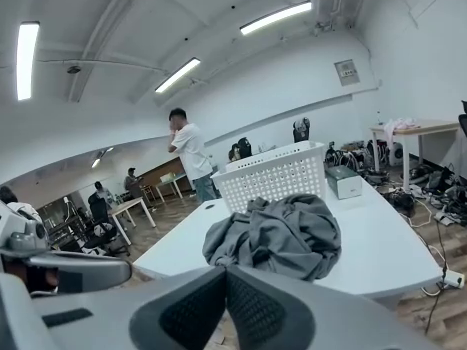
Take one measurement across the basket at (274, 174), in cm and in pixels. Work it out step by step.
Physical span ~ 30.3 cm
Opposite edges: (217, 186), (323, 168)
Apparent span = sqrt((323 - 217)**2 + (186 - 168)**2) = 108 px
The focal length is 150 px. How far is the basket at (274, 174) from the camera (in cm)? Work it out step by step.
Distance from the camera = focal length * physical span / apparent span = 150 * 30.3 / 108 = 42.1 cm
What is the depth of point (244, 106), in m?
3.514
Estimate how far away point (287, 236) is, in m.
0.254
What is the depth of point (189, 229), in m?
0.673
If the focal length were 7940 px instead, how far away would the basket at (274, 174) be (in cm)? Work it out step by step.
Distance from the camera = focal length * physical span / apparent span = 7940 * 30.3 / 108 = 2227.6 cm
